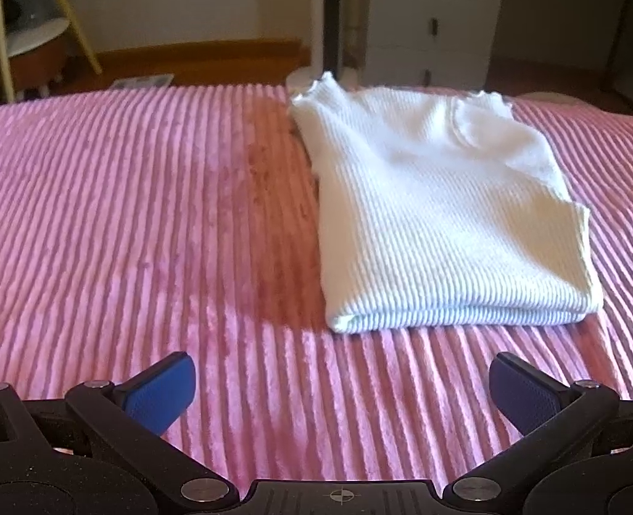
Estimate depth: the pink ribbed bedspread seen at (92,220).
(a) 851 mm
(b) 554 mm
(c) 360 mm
c
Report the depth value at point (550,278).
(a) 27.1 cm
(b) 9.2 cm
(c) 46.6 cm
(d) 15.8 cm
a
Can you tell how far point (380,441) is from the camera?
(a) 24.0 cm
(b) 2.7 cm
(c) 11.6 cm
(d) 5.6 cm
a
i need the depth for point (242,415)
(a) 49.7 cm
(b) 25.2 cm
b
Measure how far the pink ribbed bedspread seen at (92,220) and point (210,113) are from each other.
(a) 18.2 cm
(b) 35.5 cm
a
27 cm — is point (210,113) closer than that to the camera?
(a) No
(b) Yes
a
